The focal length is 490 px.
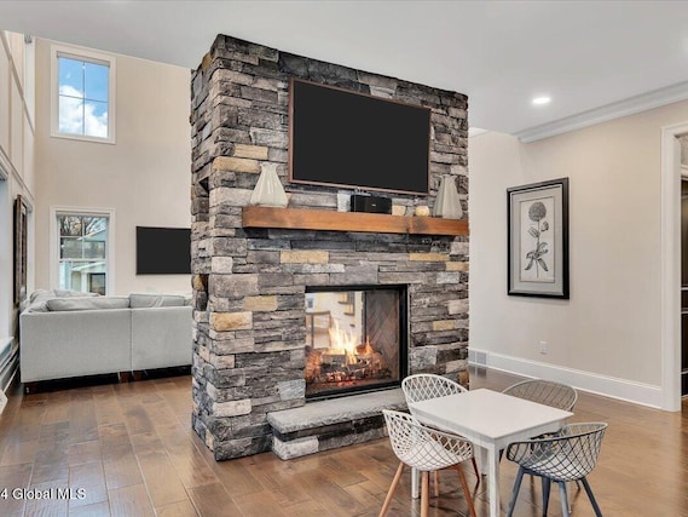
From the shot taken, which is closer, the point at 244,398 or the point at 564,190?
the point at 244,398

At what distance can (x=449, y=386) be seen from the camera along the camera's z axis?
307cm

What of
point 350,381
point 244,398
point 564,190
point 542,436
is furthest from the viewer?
point 564,190

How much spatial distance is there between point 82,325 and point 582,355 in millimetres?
5015

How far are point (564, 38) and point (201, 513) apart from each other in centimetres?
356

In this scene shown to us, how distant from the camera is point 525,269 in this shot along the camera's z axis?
5.40 m

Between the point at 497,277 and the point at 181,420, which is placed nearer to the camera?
the point at 181,420

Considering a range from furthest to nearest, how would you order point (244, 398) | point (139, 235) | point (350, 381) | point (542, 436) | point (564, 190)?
point (139, 235)
point (564, 190)
point (350, 381)
point (244, 398)
point (542, 436)

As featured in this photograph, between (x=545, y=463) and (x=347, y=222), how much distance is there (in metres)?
2.00

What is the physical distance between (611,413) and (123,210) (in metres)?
7.60

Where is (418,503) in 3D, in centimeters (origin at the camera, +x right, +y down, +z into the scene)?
(39, 126, 251)

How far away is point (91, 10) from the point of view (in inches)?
113

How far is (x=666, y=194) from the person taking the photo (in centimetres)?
417

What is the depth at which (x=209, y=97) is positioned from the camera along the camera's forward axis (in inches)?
132

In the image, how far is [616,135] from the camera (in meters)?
4.58

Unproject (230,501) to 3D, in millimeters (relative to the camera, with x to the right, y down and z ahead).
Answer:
(-592, 1267, 2546)

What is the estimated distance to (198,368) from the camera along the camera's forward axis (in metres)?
3.57

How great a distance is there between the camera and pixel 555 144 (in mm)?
5120

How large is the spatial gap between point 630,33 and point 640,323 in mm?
2529

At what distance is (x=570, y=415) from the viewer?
2314 millimetres

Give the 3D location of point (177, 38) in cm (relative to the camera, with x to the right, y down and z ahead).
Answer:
(-110, -145, 322)

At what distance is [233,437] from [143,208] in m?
6.27

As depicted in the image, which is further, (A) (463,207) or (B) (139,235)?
(B) (139,235)
